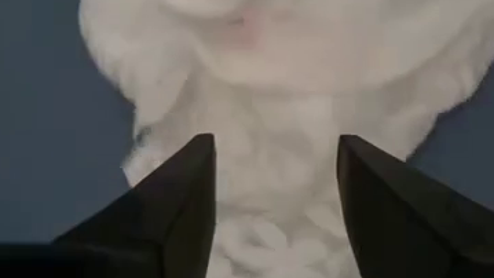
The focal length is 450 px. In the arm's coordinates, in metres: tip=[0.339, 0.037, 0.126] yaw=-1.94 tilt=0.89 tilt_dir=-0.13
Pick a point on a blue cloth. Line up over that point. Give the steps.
Blue cloth: pixel (2, 134)
Spot straight below the gripper: (329, 235)
Error right in the picture ~ -0.219 m
Error up in the picture ~ 0.077 m
Picture right, in the arm's axes = (cos(yaw), sin(yaw)) = (cos(-1.94), sin(-1.94)) = (-0.361, -0.933)
Picture up, in the arm's axes = (-sin(yaw), cos(yaw)) = (0.933, -0.361)
Move = error right * picture right + error up * picture up = -0.219 * (-0.361, -0.933) + 0.077 * (0.933, -0.361) = (0.151, 0.177) m
Goal = tip + move = (0.339, 0.037) + (0.151, 0.177) = (0.490, 0.214) m
Distance to move = sqrt(0.151**2 + 0.177**2) = 0.233 m
Lined up already (within 0.02 m)? 0.233 >= 0.02, so no
